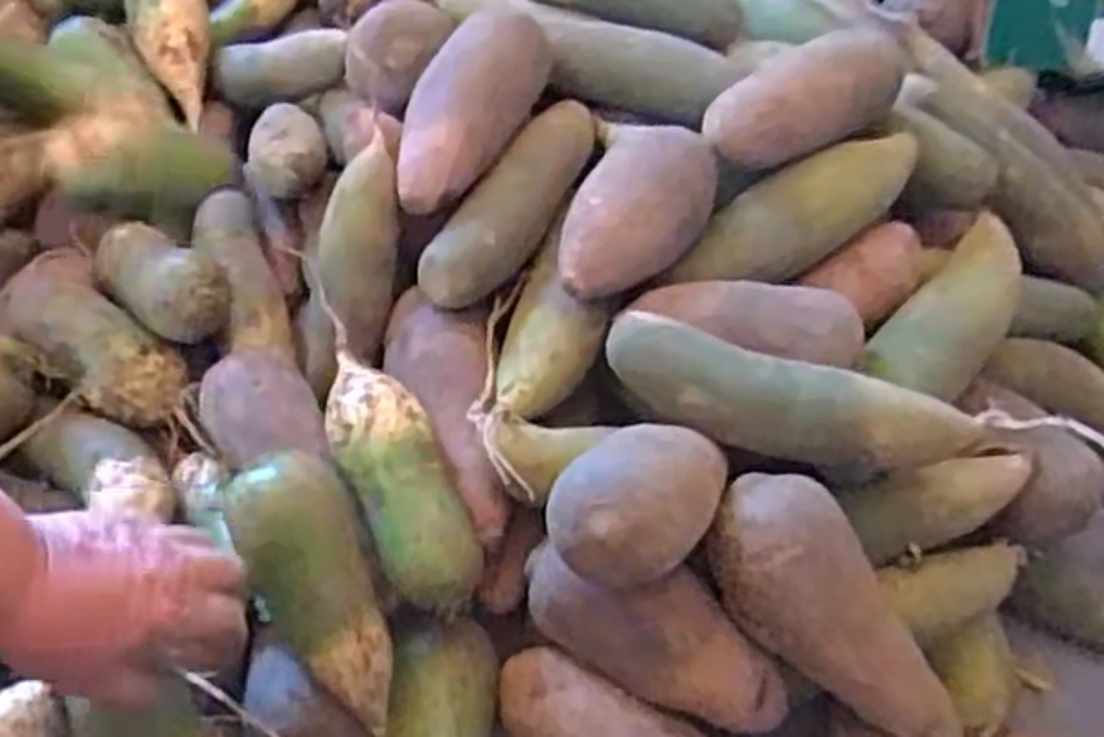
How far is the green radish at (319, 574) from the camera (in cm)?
59.8
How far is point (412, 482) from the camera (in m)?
0.613
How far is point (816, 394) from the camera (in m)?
0.587
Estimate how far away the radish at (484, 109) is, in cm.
70.9
